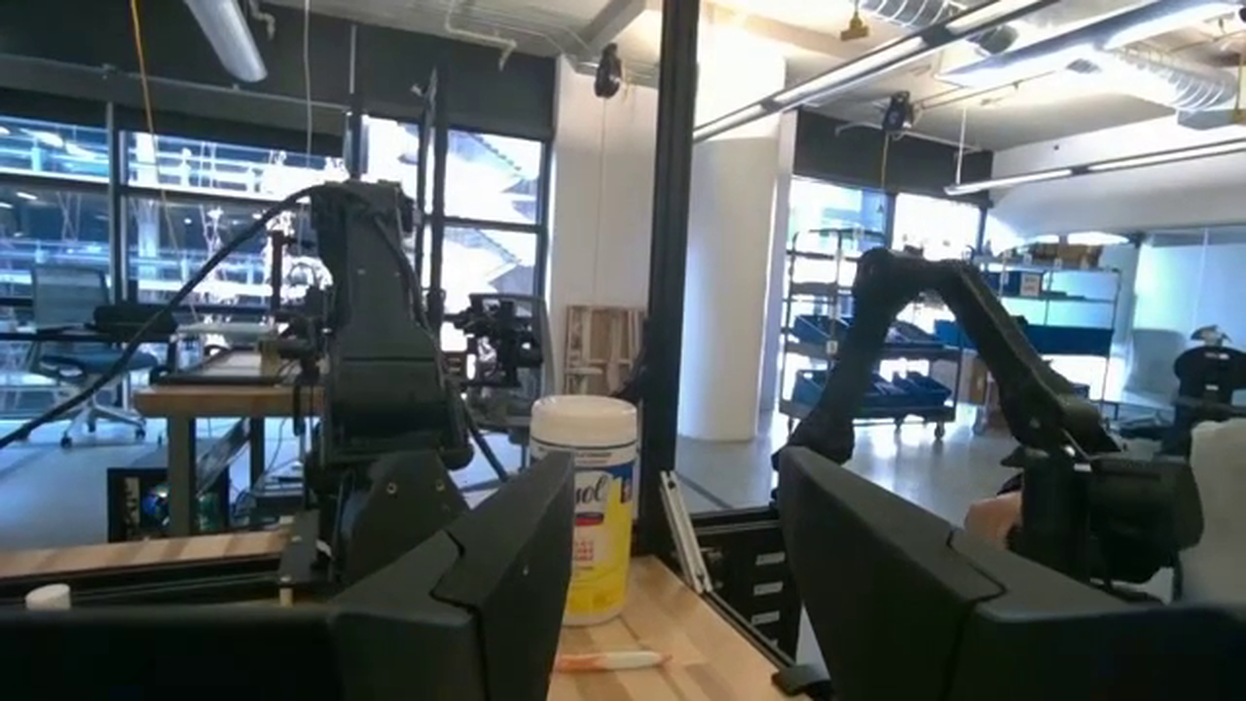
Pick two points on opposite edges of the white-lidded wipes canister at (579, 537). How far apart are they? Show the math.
Real size ≈ 22.1 cm
Endpoints: (576, 624), (585, 396)
Size in pixels = sqrt((585 - 576)^2 + (624 - 396)^2) = 228 px
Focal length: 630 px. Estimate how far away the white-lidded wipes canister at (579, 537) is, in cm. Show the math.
Distance from the camera = focal length * real size / size in pixels = 630 * 22.1 / 228 = 61.1 cm
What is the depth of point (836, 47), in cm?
410.1
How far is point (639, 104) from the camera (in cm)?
502.1
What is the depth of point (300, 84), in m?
4.139
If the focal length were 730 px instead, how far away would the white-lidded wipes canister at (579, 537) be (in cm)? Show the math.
Distance from the camera = focal length * real size / size in pixels = 730 * 22.1 / 228 = 70.8 cm
